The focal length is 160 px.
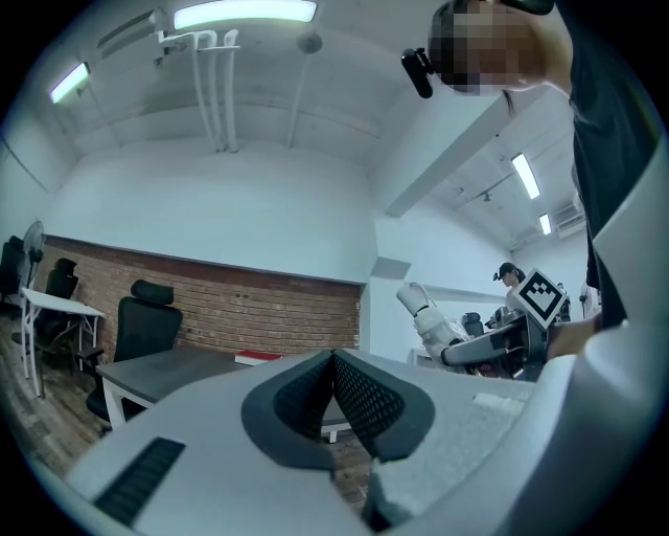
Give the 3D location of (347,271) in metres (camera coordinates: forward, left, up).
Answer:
(1.502, -0.127, -0.038)

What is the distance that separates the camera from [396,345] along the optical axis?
1.361 meters

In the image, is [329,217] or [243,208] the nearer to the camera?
[243,208]

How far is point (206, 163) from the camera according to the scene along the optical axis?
1.357 metres

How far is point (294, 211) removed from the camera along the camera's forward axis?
1523 millimetres

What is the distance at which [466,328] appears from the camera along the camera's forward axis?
1.913 m

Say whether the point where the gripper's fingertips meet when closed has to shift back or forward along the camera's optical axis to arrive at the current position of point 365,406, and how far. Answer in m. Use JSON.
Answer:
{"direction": "back", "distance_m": 0.043}

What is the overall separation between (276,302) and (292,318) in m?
0.205

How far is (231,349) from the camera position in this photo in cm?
109.6

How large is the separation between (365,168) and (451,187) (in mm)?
1581

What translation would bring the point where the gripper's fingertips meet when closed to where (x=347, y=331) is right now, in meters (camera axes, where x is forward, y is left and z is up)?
(1.358, -0.120, -0.566)

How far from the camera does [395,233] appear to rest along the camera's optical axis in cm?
156.7

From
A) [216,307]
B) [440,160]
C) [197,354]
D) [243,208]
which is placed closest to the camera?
[197,354]

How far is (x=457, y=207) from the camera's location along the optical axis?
263.9 cm

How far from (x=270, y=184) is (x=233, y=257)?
0.894m

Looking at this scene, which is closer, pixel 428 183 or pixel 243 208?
pixel 428 183

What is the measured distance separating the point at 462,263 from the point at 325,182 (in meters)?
2.498

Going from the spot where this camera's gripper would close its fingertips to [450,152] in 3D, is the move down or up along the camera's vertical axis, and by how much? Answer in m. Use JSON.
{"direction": "up", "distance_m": 0.923}

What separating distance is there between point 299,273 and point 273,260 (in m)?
0.256

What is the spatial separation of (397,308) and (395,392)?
1.595 metres

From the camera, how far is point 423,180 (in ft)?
3.843

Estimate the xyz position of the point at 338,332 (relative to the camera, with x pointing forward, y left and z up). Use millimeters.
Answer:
(1437, -36, -616)

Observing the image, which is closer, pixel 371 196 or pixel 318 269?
pixel 318 269

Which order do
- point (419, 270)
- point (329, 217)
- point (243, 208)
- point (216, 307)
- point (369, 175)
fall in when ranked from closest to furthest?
point (216, 307)
point (243, 208)
point (329, 217)
point (419, 270)
point (369, 175)

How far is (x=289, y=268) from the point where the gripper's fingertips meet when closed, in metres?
1.286

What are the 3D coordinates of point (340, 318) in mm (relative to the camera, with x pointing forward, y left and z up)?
(1486, -57, -496)

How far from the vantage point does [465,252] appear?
237.0 cm
